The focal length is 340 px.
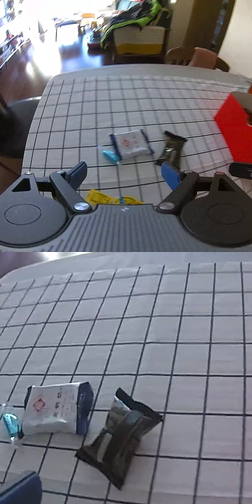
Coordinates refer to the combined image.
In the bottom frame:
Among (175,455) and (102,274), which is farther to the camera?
(102,274)

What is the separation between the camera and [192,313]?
1.357 feet

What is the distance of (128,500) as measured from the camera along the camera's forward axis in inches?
11.13

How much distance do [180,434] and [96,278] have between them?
30.9cm

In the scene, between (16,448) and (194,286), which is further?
(194,286)

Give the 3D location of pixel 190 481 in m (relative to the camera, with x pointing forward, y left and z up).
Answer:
(0.279, -0.054, -0.088)

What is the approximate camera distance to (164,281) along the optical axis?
1.539 feet

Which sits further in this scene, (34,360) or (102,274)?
(102,274)

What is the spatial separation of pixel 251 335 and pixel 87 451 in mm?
221

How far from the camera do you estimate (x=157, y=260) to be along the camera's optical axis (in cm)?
51.1

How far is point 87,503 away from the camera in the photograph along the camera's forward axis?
0.951 ft

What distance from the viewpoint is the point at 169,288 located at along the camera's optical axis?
0.46m

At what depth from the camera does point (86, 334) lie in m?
0.44

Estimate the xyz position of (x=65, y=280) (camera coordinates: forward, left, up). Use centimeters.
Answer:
(54.0, 10.0, 16.1)

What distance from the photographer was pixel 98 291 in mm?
493

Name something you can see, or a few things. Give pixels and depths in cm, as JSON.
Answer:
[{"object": "blue candy", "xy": [10, 425], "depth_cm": 35.5}, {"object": "white packet", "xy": [57, 409], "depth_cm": 34.7}, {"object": "dark packet", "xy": [121, 443], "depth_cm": 29.1}]

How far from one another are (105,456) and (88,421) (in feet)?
0.20

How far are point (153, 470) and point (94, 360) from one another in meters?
0.16
